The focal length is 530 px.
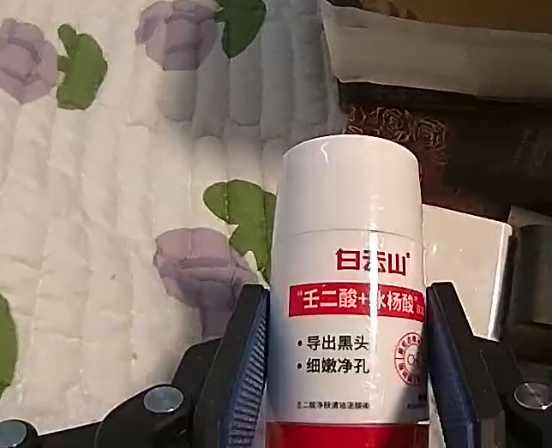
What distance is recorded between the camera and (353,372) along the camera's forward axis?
3.50 inches

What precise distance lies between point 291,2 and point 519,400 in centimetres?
21.9

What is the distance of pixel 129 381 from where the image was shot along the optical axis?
0.134m

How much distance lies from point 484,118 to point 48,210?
0.152m

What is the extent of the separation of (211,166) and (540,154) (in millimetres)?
123

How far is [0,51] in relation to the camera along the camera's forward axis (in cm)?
17.6

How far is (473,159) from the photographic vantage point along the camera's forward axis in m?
0.174

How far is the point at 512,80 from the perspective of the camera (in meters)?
0.175

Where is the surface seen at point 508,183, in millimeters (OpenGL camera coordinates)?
(79, 13, -167)

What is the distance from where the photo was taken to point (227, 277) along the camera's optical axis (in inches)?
7.39

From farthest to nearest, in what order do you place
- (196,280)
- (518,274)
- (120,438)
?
(196,280), (518,274), (120,438)

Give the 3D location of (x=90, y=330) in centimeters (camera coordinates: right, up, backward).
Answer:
(-5.0, -2.9, -13.5)

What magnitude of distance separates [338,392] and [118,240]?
4.08 inches

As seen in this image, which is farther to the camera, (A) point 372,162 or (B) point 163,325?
(B) point 163,325

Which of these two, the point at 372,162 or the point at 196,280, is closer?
the point at 372,162

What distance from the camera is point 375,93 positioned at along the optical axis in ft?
0.666

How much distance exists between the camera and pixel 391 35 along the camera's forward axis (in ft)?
0.544

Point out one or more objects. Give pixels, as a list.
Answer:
- red band (353, 302)
